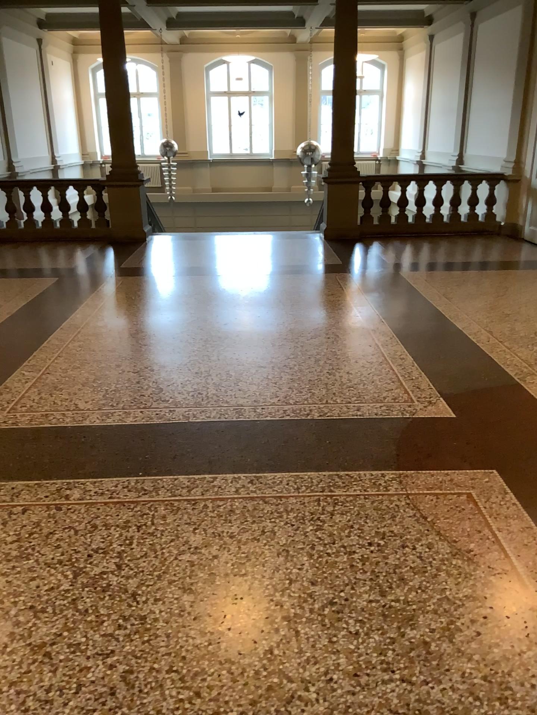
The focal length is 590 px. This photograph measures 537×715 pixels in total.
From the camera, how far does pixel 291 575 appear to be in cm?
214

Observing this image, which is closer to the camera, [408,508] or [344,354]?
[408,508]

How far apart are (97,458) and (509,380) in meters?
2.57

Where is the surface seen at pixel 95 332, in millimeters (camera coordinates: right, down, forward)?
(-1391, -140, 4805)

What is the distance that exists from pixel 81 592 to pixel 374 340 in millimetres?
3013

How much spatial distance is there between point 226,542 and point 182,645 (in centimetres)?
52

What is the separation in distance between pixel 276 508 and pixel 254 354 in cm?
188

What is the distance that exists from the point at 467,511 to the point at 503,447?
637 millimetres

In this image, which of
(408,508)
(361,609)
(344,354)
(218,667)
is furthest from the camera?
(344,354)

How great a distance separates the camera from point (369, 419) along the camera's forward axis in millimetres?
3320

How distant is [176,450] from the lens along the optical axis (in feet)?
9.86

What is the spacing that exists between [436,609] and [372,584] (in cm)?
23

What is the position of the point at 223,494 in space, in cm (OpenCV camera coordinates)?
(-19, 64, 263)

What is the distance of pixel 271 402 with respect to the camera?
355 centimetres

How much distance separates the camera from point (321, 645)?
1841 mm

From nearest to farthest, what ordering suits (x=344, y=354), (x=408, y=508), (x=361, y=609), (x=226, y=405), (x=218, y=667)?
(x=218, y=667) → (x=361, y=609) → (x=408, y=508) → (x=226, y=405) → (x=344, y=354)

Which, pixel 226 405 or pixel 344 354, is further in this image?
pixel 344 354

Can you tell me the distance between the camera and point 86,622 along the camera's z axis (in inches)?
76.5

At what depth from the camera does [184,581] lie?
2.12 meters

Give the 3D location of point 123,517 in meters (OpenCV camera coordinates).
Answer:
(-0.60, 0.70, 2.48)

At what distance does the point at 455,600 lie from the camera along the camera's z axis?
201 cm

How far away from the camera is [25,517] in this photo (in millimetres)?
2486
